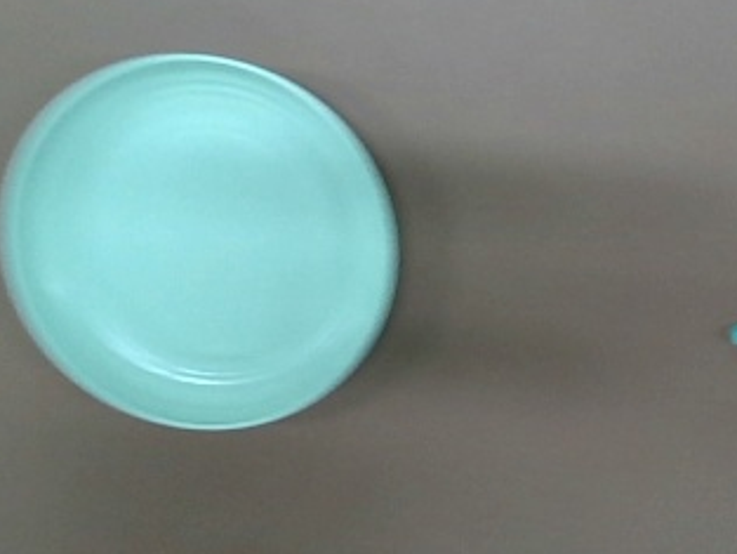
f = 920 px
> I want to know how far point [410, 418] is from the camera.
51.8 cm
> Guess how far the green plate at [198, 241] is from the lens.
49.4 cm
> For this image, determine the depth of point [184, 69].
45.7 cm
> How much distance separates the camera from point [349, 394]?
51.7 cm
